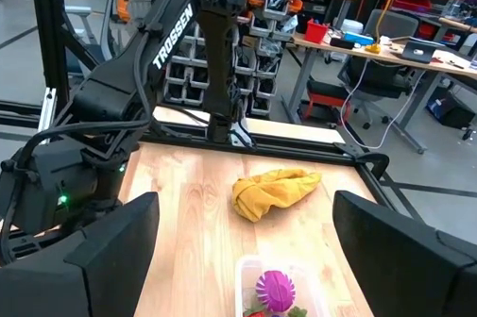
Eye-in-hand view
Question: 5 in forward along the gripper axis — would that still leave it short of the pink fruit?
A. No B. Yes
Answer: B.

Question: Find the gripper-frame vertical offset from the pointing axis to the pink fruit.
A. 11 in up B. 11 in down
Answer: B.

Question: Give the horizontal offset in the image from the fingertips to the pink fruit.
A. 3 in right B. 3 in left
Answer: A.

